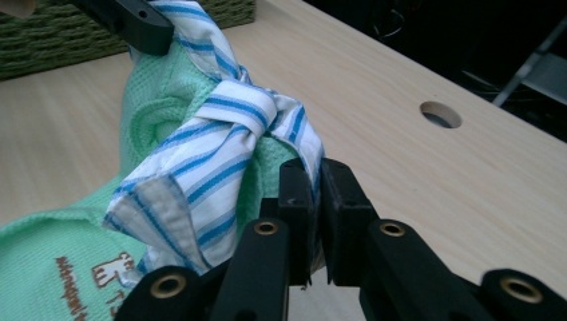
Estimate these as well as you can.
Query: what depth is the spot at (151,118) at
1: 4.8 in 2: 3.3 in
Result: 1
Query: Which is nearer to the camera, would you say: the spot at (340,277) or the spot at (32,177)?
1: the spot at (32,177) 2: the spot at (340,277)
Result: 2
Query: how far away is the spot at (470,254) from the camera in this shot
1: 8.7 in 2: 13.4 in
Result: 1
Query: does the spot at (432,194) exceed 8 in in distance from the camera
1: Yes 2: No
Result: 1
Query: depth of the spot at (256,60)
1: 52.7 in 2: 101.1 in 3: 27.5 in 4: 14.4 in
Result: 4
